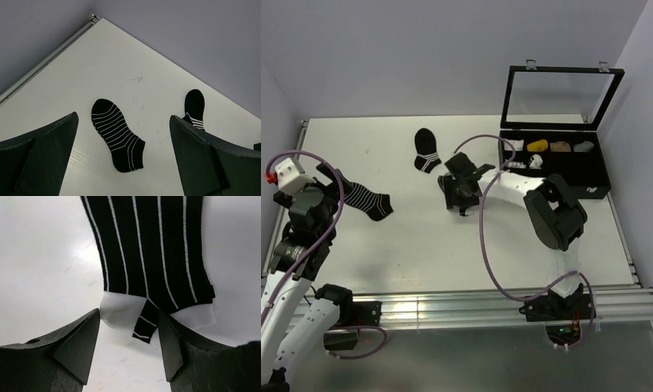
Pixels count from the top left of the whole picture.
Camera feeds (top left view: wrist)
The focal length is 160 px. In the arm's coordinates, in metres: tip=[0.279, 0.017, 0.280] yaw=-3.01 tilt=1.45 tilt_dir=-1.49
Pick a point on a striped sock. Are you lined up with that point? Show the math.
Striped sock: pixel (116, 141)
Where the gripper would land if lowered vertically: (84, 164)
Error right in the image ≈ 0.072 m
Error up in the image ≈ 0.061 m
Image right, in the arm's axes = (cos(yaw), sin(yaw)) = (cos(-3.01), sin(-3.01)) = (-0.991, -0.131)
Image up, in the arm's axes = (-sin(yaw), cos(yaw)) = (0.131, -0.991)
Move = error right × image right + error up × image up = 0.072 × (-0.991, -0.131) + 0.061 × (0.131, -0.991) = (-0.063, -0.070) m
Target = tip + move = (0.279, 0.017) + (-0.063, -0.070) = (0.216, -0.053) m
Length of the move = √((-0.063)² + (-0.070)²) = 0.094 m
Lined up (within 0.02 m)? 0.094 ≥ 0.02, so no
